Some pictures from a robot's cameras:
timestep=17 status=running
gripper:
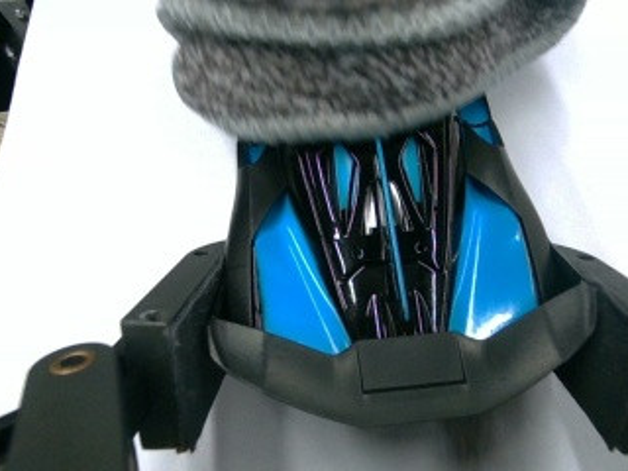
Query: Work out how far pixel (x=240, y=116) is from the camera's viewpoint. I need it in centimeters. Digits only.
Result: 9.5
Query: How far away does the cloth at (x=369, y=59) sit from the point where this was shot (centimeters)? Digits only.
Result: 9.3
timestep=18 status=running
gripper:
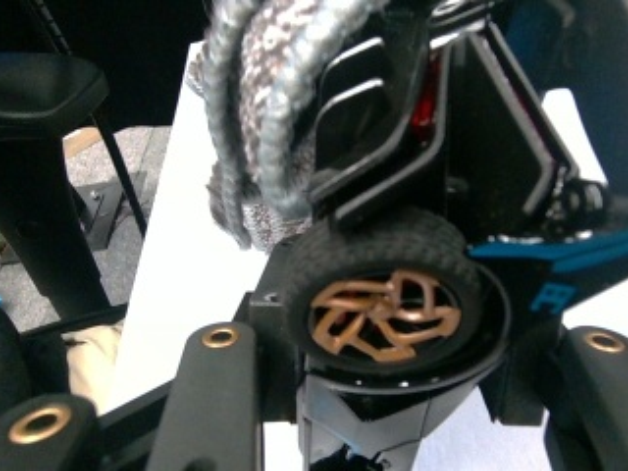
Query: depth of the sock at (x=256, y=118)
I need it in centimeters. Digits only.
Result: 8.4
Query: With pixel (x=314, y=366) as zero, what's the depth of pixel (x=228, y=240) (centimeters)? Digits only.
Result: 16.1
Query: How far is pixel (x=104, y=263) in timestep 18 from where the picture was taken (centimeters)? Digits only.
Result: 120.1
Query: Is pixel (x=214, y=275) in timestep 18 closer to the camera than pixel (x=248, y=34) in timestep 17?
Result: No.
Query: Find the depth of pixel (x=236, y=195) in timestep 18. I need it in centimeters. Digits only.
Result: 10.3
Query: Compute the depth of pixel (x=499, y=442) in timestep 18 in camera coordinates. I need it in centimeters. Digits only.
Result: 14.5
